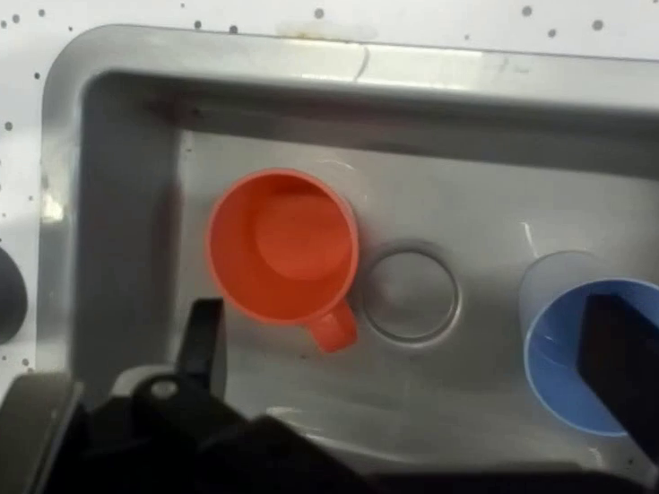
Q: How far is the red cup seen at column 285, row 241 from where the picture was taken? Report lengths in cm.
A: 28.3
Q: Which is nearest the camera out of the blue cup seen at column 557, row 346 and the spot at column 356, row 315?
A: blue cup seen at column 557, row 346
Q: Which object lies further away from the lens, the spot at column 636, row 105 or the spot at column 15, row 12?
A: spot at column 15, row 12
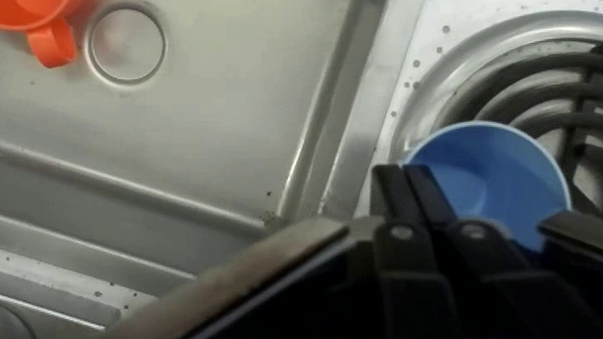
Q: How far is the sink seen at column 223, row 62 from where the picture was taken? Report lengths in cm.
A: 31.8
Q: Which is nearest the camera out of the spot at column 128, row 160 and the blue cup seen at column 502, row 176?
A: blue cup seen at column 502, row 176
Q: Which object lies further away from the lens, the spot at column 218, row 326 or the spot at column 175, row 85?
A: spot at column 175, row 85
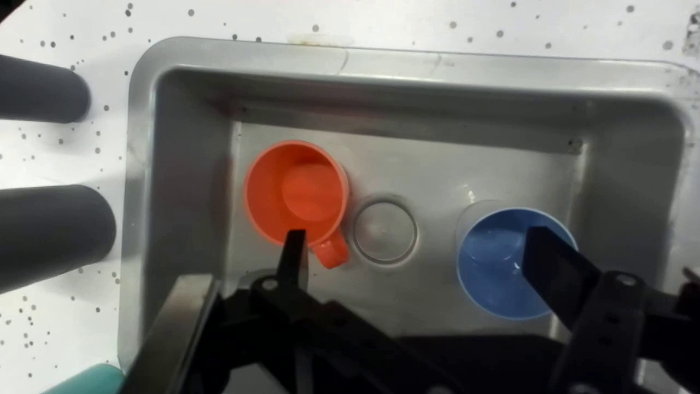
Q: How far is the spot at column 216, row 208 from where the picture was taken? Report lengths in cm.
A: 26.1
Q: Which is nearest the camera out of the sink seen at column 383, row 63 and the spot at column 267, row 199?
A: sink seen at column 383, row 63
Q: Which object lies further away from the lens, the spot at column 195, row 262 or the spot at column 536, row 281?
A: spot at column 195, row 262
